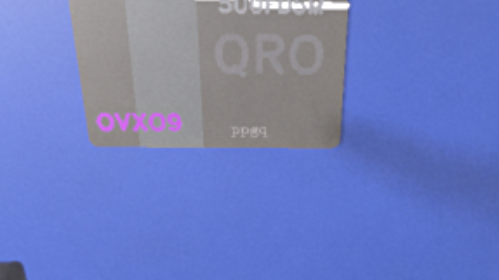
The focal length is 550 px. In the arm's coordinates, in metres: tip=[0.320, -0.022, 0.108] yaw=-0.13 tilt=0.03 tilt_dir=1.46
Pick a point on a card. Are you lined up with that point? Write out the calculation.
Card: at (211, 68)
Where the gripper would land: (311, 70)
Gap right in the image: about -0.033 m
Gap up in the image: about 0.001 m
Image right, in the arm's axes = (cos(yaw), sin(yaw)) = (cos(-0.13), sin(-0.13)) = (0.992, -0.130)
Image up, in the arm's axes = (-sin(yaw), cos(yaw)) = (0.130, 0.992)
Move = gap right * image right + gap up * image up = -0.033 * (0.992, -0.130) + 0.001 * (0.130, 0.992) = (-0.033, 0.005) m
New position = tip + move = (0.320, -0.022) + (-0.033, 0.005) = (0.287, -0.017) m
Length of the move = sqrt((-0.033)^2 + 0.005^2) = 0.033 m
Lined up (within 0.02 m)? 0.033 >= 0.02, so no
